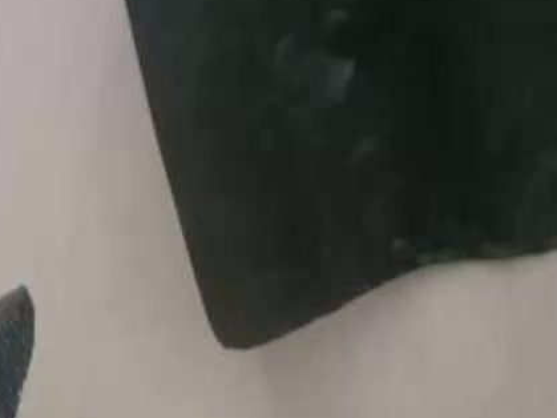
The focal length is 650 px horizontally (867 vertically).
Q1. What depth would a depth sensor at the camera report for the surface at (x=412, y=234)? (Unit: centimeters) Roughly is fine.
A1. 48 centimetres

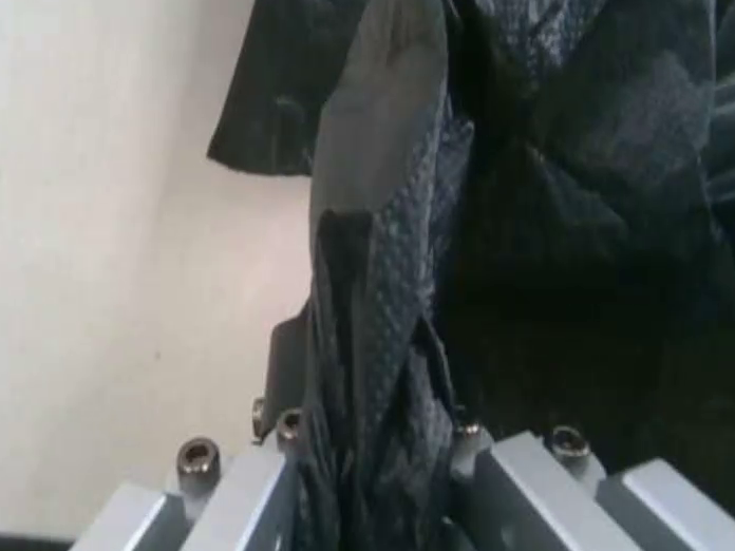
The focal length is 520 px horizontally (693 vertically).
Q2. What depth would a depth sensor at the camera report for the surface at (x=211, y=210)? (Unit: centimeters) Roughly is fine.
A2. 39 centimetres

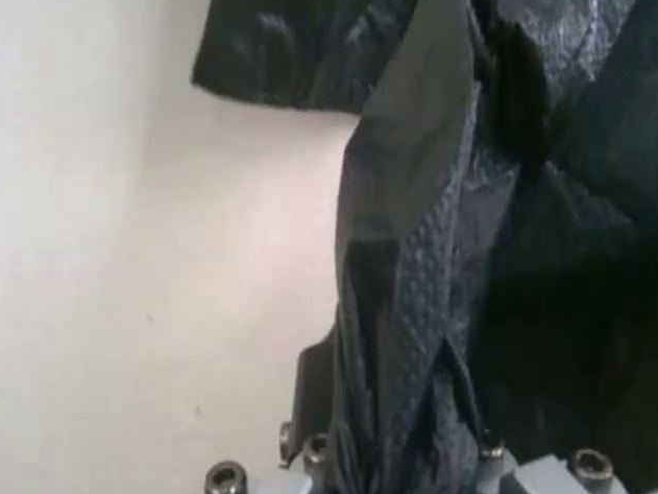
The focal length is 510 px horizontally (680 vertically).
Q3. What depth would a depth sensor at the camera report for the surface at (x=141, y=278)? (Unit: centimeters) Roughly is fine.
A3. 41 centimetres

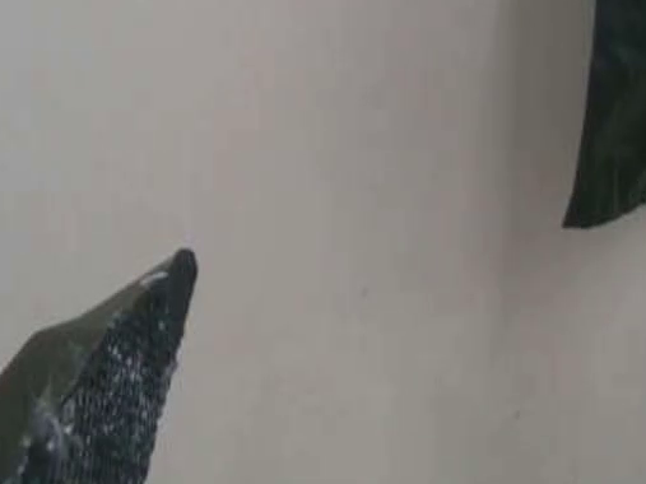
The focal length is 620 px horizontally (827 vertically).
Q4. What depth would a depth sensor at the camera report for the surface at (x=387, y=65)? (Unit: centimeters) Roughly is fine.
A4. 45 centimetres

